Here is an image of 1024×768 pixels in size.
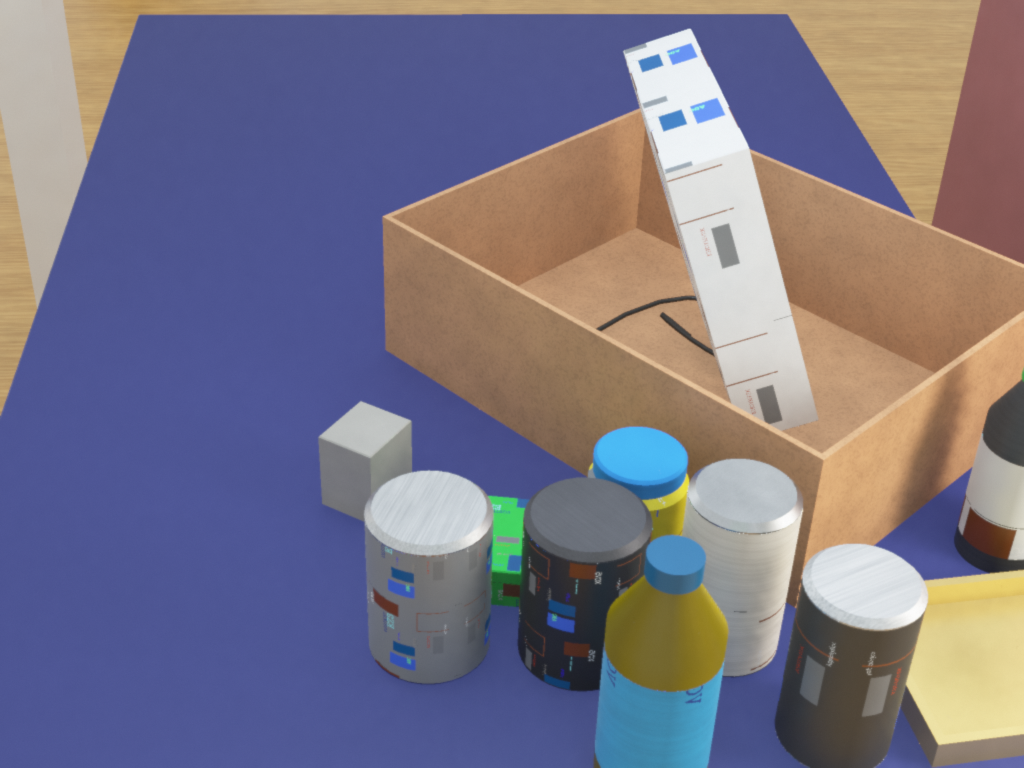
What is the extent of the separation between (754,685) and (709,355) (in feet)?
1.152

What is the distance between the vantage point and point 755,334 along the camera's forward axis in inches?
37.66

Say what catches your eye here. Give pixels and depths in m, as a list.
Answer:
- bottle [661,664]: 0.739 m

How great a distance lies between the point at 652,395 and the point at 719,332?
6.0 cm

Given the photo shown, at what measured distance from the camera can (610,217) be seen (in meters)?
1.300

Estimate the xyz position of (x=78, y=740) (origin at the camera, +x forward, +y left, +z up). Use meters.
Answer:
(0.833, 0.246, -0.202)

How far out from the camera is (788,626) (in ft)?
3.035

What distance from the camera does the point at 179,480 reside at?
1.026 meters

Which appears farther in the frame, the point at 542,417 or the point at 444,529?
the point at 542,417

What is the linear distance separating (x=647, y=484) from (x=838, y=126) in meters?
0.772

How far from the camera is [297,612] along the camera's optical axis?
922 millimetres

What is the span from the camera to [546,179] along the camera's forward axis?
1212 millimetres

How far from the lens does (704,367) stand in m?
1.154

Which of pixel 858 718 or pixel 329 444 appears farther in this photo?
pixel 329 444

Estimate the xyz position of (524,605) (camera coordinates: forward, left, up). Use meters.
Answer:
(0.862, -0.007, -0.130)

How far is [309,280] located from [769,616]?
0.553 metres

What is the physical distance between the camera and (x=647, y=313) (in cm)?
121.7

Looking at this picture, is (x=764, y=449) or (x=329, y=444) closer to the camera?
(x=764, y=449)
